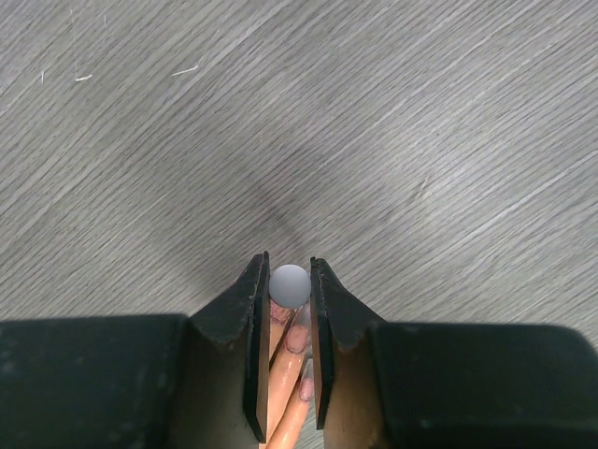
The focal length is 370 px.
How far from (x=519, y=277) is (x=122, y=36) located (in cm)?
21.3

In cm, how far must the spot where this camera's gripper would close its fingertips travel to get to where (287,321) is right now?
3.5

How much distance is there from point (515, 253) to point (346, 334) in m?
0.13

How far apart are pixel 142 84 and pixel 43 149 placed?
0.06 metres

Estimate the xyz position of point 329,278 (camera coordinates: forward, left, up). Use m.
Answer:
(0.117, -0.009, -0.017)

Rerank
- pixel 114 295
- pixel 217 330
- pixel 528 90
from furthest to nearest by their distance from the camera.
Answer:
pixel 114 295 > pixel 528 90 > pixel 217 330

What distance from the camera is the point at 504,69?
0.15 m

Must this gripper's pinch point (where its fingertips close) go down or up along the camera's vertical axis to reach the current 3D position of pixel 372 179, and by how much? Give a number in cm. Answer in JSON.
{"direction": "up", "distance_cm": 3.8}

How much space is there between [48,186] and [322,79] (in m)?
0.14

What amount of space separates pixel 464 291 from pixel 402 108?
0.09m

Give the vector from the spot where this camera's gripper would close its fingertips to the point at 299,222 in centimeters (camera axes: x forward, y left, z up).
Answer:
(2.3, -0.2, 1.9)

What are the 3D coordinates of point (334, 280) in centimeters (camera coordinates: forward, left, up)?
(11.5, -1.1, -1.8)

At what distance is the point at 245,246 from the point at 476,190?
0.360ft

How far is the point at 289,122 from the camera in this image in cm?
16.4

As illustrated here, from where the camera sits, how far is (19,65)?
16.5 centimetres

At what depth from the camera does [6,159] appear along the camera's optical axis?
0.570 ft

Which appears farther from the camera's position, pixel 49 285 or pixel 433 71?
pixel 49 285

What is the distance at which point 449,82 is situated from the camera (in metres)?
0.16

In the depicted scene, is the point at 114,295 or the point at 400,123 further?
the point at 114,295

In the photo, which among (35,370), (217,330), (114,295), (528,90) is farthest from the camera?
(114,295)

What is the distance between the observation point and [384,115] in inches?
6.34

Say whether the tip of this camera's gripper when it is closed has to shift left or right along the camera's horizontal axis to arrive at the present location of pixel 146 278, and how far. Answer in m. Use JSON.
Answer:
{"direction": "left", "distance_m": 0.074}

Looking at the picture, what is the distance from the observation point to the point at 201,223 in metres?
0.17

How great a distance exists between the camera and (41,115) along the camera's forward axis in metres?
0.17

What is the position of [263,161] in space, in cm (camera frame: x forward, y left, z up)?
(16.8, 1.7, 2.9)

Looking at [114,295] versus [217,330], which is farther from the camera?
[114,295]

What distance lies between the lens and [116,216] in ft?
0.58
